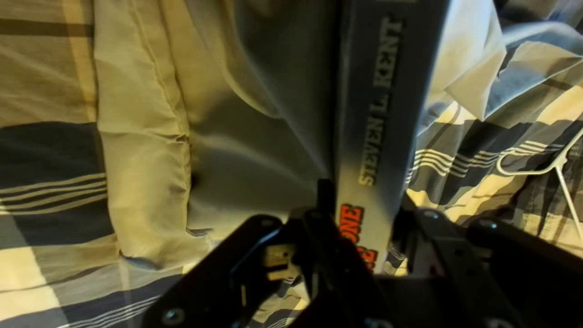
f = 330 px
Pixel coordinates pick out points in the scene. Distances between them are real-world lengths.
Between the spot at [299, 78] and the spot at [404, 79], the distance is 2 in.
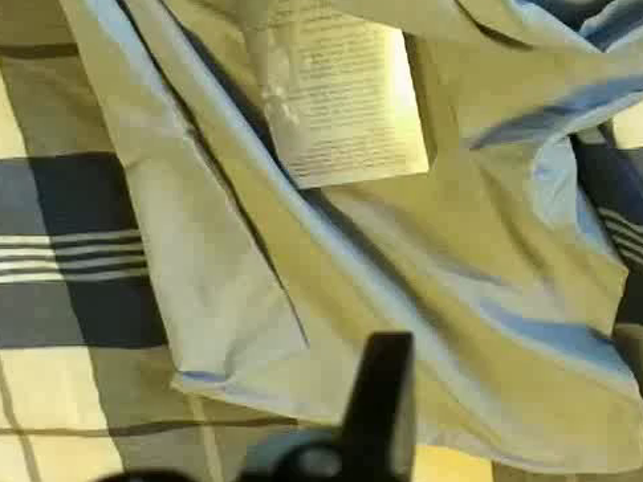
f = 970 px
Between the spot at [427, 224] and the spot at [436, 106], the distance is 3 in.
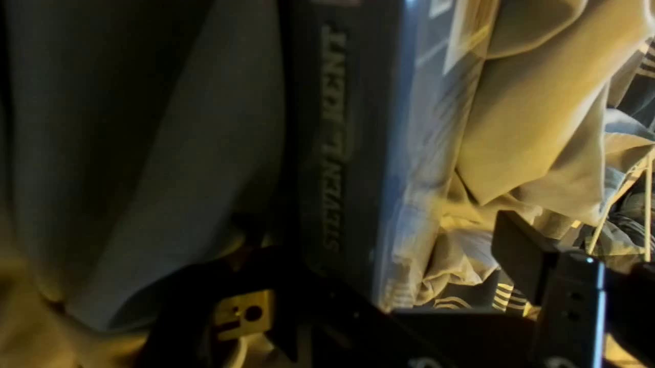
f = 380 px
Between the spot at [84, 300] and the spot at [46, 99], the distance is 2 in.
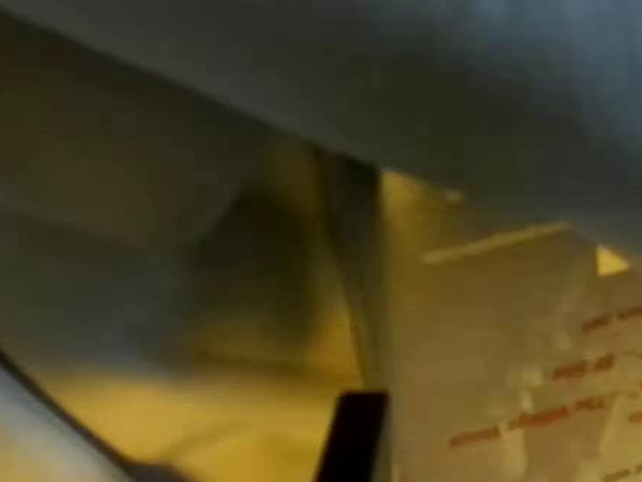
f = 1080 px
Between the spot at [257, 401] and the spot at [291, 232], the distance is 1 in.
